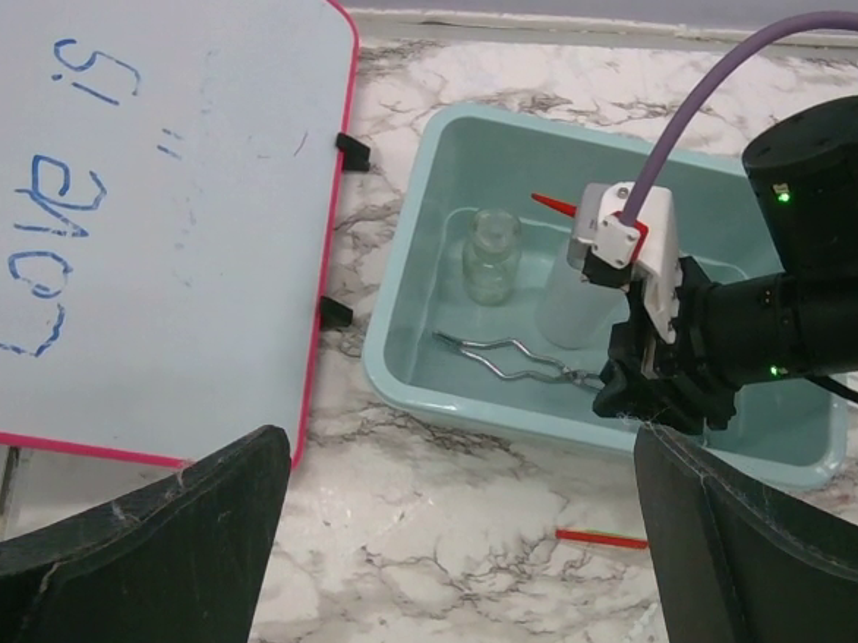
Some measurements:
With respect to the teal bin at [497, 154], the whiteboard at [104, 175] is positioned to the left in the frame.
For the bottle at [492, 242] to get to the whiteboard at [104, 175], it must be dragged across the image to the left.
